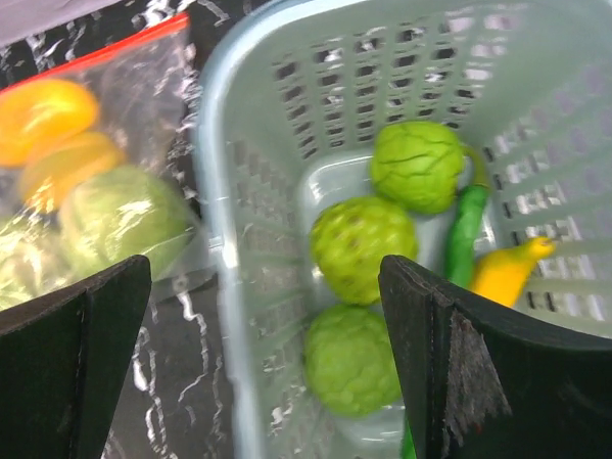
### Straight-line check: does the bumpy green ball @ 416,167 lie more than 8 cm from the fingertips? True or false?
True.

### what side of the basket @ 498,54 is the gripper on, horizontally speaking, in this image?
left

### The bumpy green ball @ 416,167 is the goal: which vertical direction on screen gets the basket @ 498,54 there?
down

